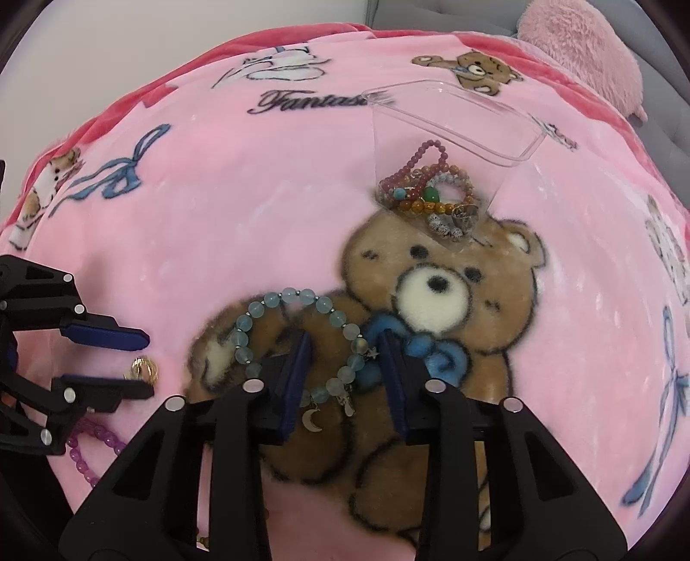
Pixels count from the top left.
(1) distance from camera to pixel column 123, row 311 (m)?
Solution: About 0.127 metres.
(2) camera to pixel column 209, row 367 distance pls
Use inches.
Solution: About 4.4 inches.
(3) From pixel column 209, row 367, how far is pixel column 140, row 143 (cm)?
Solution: About 31.2 centimetres.
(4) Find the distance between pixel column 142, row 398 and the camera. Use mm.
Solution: About 97 millimetres.
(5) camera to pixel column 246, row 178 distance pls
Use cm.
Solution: About 19.0 centimetres.
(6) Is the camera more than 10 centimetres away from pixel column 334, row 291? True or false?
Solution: True.
